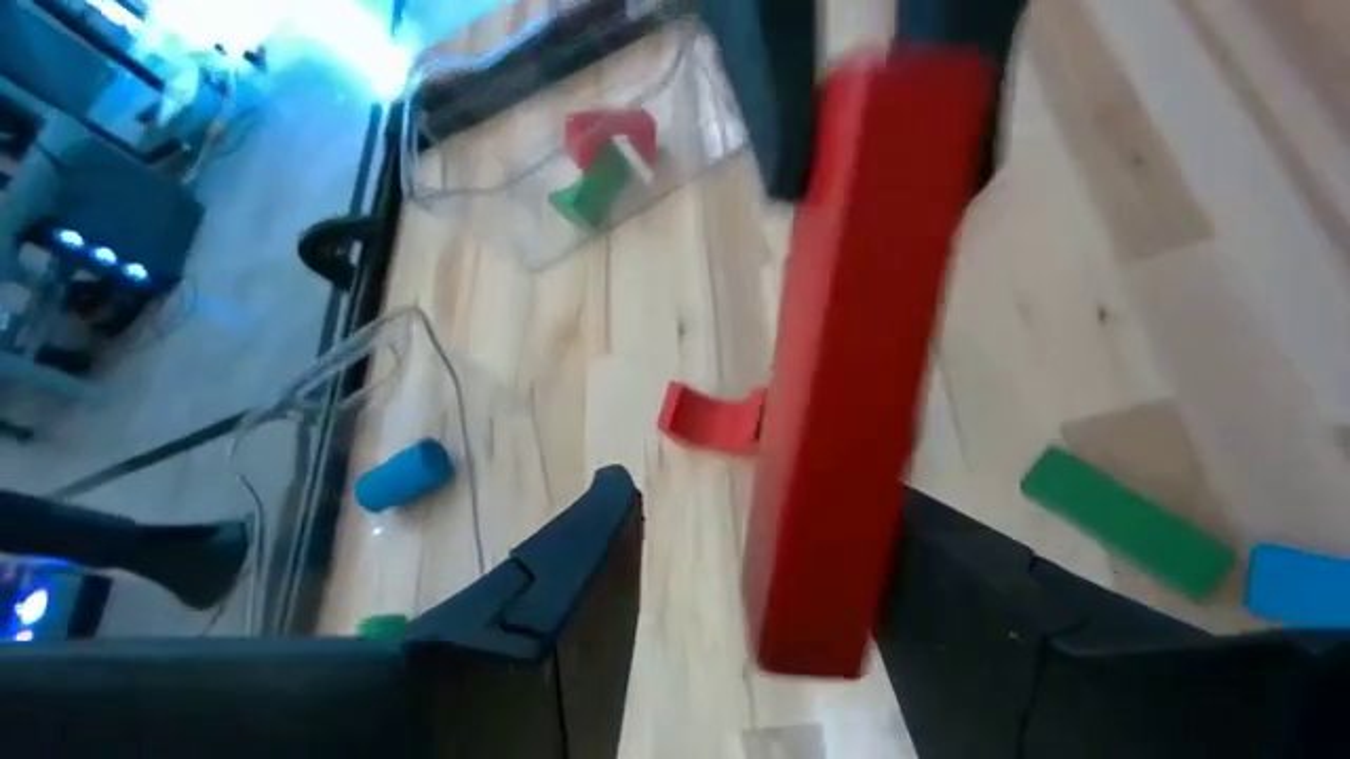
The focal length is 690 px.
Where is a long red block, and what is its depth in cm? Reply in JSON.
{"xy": [908, 102], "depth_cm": 7.2}
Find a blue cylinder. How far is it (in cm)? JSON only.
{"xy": [414, 473], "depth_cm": 46.3}
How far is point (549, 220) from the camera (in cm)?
51.3
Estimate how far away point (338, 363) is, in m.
0.58
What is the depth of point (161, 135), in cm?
348.5
